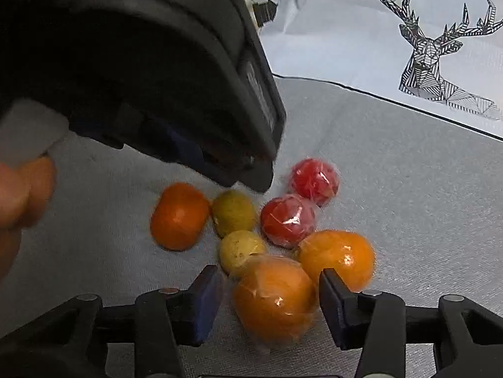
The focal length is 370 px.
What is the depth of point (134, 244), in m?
0.213
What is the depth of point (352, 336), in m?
0.095
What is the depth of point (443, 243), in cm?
22.2
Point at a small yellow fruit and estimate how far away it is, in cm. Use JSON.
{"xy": [234, 212], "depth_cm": 20.8}
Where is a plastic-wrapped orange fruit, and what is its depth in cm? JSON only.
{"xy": [342, 250], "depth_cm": 18.4}
